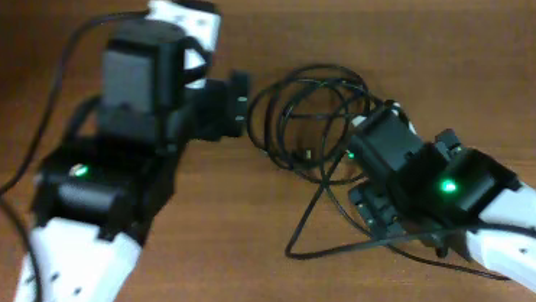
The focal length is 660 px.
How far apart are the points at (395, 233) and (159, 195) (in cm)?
29.8
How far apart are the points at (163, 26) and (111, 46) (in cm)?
5.6
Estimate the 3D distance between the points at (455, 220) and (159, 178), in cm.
22.6
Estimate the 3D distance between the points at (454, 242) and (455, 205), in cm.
3.8
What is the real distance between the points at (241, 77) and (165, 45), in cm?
15.5
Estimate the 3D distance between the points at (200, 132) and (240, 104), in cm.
4.7
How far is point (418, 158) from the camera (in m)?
0.580
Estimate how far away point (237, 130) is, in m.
0.661
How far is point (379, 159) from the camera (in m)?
0.593
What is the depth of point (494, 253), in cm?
50.1
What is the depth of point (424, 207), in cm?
53.6
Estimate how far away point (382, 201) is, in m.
0.704
